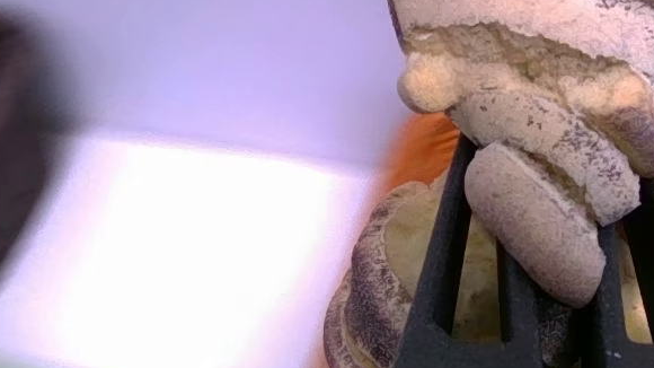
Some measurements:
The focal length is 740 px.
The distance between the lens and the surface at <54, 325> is 45.8 cm.
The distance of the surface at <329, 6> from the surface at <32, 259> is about 25.4 cm.
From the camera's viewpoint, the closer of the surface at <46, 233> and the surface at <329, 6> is the surface at <329, 6>.
